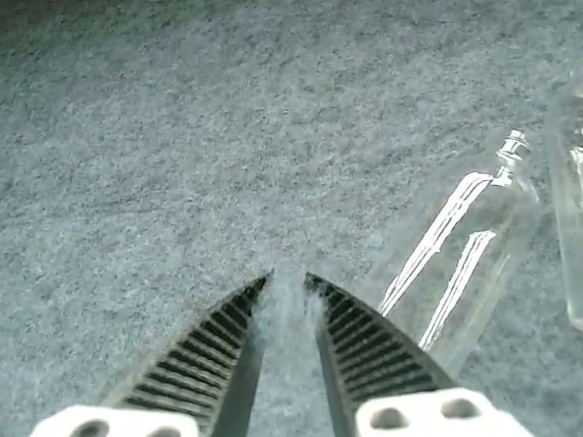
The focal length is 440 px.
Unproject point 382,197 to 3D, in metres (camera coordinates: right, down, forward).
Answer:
(0.042, -0.010, 0.203)

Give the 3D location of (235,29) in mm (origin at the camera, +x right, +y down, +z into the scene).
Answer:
(-35, -121, 283)

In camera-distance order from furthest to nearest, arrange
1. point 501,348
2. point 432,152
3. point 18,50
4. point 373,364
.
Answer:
1. point 18,50
2. point 432,152
3. point 501,348
4. point 373,364

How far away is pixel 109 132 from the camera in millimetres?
271

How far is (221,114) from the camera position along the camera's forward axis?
0.829 feet

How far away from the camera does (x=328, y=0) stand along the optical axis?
0.271 meters

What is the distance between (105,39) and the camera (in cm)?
31.5

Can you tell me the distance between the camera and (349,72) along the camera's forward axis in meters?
0.241

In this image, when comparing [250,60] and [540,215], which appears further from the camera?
[250,60]

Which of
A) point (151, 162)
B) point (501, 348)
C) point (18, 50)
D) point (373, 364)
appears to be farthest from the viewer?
point (18, 50)

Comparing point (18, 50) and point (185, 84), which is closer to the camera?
point (185, 84)

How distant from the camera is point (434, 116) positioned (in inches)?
8.41

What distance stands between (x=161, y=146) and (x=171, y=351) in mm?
182

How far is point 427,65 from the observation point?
0.228 meters

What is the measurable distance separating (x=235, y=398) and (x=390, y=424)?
34 millimetres

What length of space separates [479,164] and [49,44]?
1.029ft

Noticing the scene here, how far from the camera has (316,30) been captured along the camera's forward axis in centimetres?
26.2

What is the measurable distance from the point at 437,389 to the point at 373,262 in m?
0.114

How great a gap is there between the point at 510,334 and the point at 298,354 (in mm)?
81

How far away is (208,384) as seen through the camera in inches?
3.38

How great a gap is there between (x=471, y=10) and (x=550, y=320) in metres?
0.167

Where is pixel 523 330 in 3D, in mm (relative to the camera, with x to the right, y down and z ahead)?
(85, 41, 164)

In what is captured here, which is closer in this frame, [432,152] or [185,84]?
[432,152]
